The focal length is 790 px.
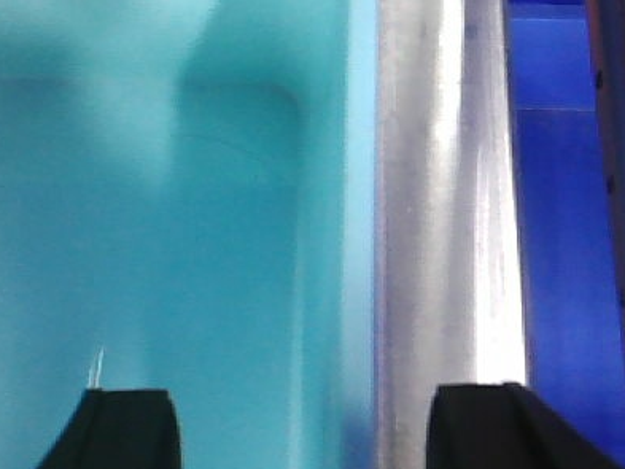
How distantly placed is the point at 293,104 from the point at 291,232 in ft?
0.128

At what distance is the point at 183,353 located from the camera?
0.207m

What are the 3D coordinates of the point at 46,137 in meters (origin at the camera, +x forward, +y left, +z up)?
(0.222, 0.075, 0.027)

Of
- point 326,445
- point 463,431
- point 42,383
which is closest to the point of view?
point 463,431

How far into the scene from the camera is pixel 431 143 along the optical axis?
0.744ft

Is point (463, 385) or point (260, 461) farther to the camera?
point (260, 461)

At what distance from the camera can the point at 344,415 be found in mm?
117

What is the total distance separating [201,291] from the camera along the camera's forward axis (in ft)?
0.688

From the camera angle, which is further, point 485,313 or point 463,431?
point 485,313

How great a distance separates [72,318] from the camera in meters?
0.204

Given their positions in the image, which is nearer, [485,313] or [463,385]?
[463,385]

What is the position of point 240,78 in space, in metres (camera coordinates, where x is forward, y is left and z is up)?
(0.219, 0.020, 0.043)

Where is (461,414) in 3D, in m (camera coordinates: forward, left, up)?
(0.102, -0.019, -0.023)

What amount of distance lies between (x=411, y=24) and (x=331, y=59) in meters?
0.056

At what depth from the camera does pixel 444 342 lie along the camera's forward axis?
0.684 feet

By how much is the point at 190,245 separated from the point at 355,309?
0.100 m

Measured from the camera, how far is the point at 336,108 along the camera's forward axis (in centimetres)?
15.8

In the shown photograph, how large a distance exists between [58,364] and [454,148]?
0.404 ft

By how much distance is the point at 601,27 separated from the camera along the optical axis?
258 mm

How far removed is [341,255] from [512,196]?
94 millimetres

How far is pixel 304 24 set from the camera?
19.9 cm

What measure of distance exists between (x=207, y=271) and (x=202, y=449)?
4.8cm

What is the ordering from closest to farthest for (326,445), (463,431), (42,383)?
1. (463,431)
2. (326,445)
3. (42,383)
